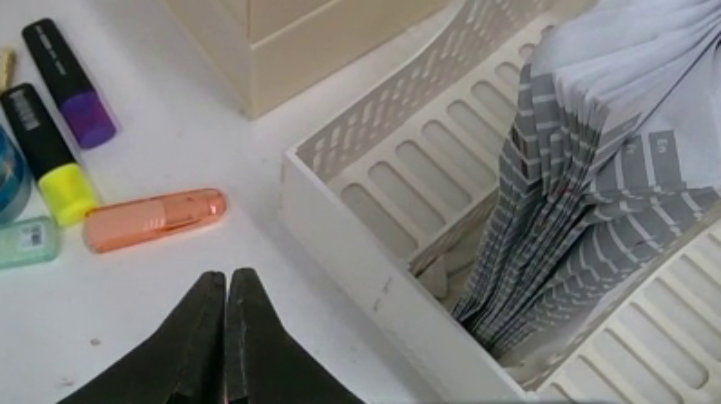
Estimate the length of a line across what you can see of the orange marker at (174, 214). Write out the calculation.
Physical span ≈ 8.6 cm
Endpoints: (83, 233), (225, 204)
Apparent span = √((225 - 83)² + (233 - 204)²) = 145 px
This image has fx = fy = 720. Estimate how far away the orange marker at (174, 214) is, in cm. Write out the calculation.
Depth = focal length · physical span / apparent span = 720 · 8.6 / 145 = 42.7 cm
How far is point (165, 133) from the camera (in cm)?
46.5
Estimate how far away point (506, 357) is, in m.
0.323
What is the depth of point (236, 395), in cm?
8.6
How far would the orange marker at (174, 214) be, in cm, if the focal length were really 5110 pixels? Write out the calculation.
Depth = focal length · physical span / apparent span = 5110 · 8.6 / 145 = 303.1 cm
